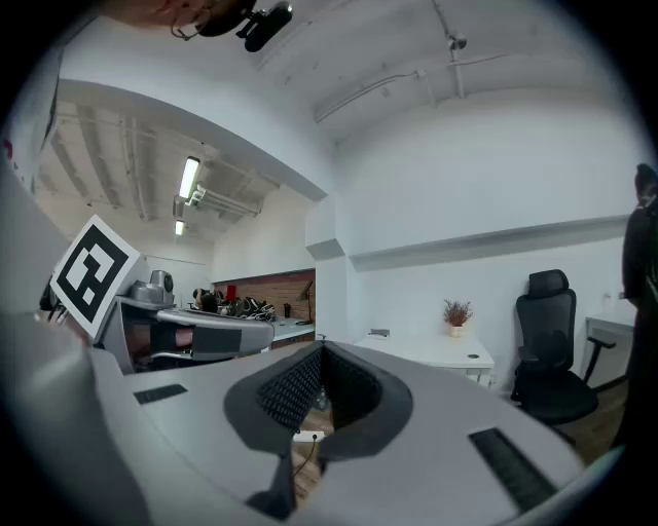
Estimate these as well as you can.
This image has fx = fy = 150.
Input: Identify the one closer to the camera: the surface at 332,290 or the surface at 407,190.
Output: surface at 407,190
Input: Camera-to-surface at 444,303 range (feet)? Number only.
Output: 3.4
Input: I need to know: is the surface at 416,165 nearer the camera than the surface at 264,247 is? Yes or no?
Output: yes
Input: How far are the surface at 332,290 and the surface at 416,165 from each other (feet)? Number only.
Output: 4.7
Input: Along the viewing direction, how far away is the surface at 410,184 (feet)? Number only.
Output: 3.9
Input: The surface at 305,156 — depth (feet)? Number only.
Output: 4.4
